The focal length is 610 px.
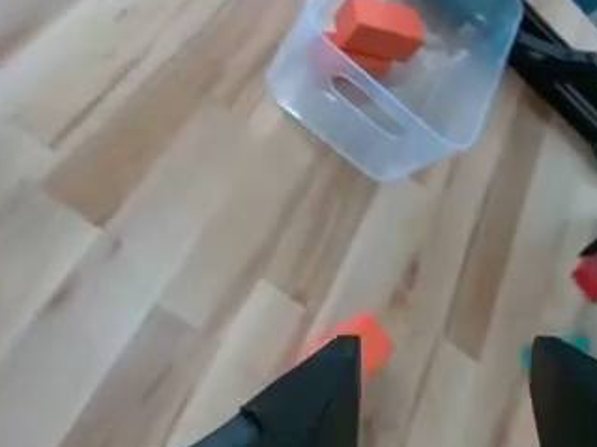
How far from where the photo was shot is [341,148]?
1.443 ft

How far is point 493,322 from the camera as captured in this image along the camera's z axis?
0.46m

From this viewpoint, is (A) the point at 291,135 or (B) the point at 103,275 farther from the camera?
(A) the point at 291,135

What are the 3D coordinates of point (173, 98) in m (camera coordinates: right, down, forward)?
(-0.075, -0.077, 0.401)

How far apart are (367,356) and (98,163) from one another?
0.19m

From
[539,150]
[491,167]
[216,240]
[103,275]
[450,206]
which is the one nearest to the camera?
[103,275]

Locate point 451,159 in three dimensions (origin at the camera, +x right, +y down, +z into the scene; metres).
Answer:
(0.129, -0.053, 0.499)

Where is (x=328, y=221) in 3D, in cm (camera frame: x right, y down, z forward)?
(2.2, -0.1, 42.0)

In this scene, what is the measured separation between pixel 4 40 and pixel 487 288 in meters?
0.36

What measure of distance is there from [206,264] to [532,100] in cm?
38.8

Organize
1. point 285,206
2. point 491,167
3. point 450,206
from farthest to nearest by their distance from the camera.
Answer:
point 491,167 > point 450,206 > point 285,206

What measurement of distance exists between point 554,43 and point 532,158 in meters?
0.14

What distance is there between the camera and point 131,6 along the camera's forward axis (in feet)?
1.35

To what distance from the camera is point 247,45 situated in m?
0.44

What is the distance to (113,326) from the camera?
1.101 feet

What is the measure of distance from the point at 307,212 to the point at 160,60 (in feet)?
0.43

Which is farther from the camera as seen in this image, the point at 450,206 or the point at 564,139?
the point at 564,139

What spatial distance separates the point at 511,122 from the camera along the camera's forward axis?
558 mm

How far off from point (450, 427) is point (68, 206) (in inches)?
10.93

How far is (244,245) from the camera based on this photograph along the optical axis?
386mm

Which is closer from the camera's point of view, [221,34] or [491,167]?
[221,34]

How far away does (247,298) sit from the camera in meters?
0.37

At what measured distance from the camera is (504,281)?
1.574ft
